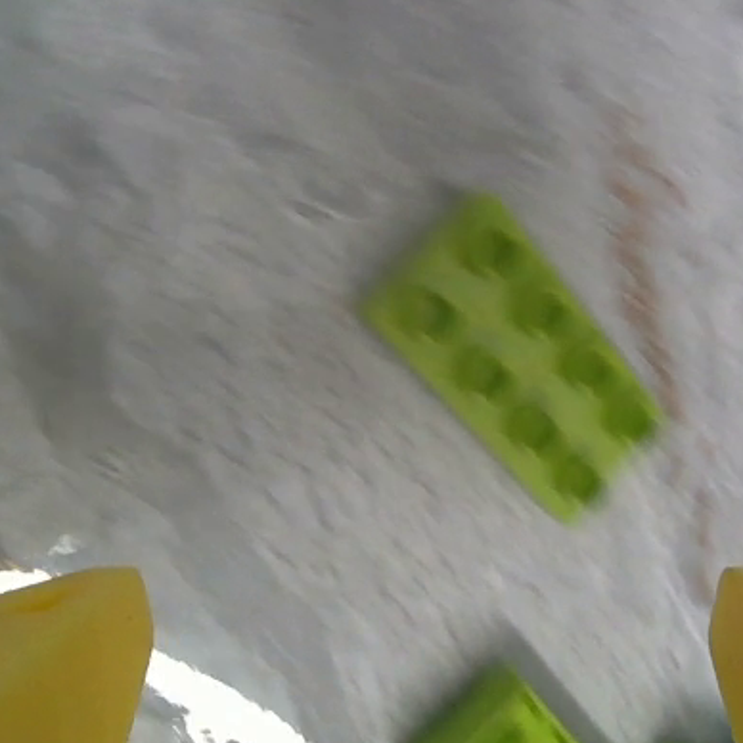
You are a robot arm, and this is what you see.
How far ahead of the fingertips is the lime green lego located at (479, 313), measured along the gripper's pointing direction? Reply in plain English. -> Ignoring sideways offset, the lime green lego located at (479, 313) is ahead of the fingertips along the gripper's pointing direction by 58 millimeters.
